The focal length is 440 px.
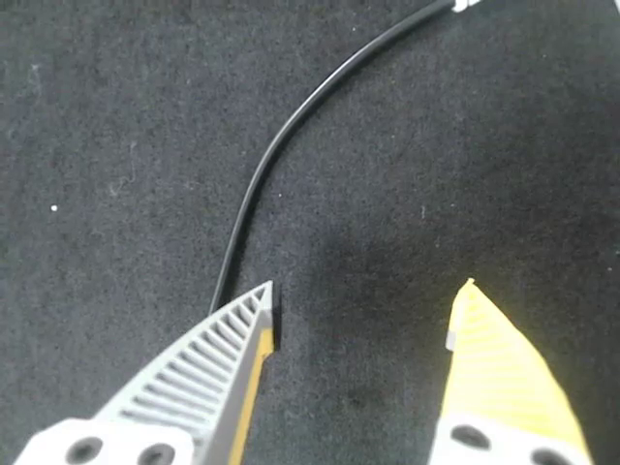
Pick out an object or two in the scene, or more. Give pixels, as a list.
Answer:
- black cord [263, 174]

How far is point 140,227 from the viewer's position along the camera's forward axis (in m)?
0.153

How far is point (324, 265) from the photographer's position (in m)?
0.146

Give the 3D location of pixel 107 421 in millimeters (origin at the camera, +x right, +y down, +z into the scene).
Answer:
(-32, 33, 74)

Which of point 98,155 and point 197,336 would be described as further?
point 98,155

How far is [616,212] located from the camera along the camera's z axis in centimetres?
13.5

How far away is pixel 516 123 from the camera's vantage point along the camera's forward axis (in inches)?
5.43

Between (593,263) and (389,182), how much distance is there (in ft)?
0.219

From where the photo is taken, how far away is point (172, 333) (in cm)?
15.2

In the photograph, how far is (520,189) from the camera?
13.8cm

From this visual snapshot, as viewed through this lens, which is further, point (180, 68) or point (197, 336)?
point (180, 68)

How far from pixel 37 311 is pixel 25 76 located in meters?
0.084

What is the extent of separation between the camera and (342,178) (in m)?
0.145

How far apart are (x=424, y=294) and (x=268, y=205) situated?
5.9cm

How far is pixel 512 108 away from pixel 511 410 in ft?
0.306

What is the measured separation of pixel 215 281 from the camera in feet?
0.493

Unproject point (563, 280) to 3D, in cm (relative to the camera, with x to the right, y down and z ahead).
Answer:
(8.2, 1.6, 13.7)
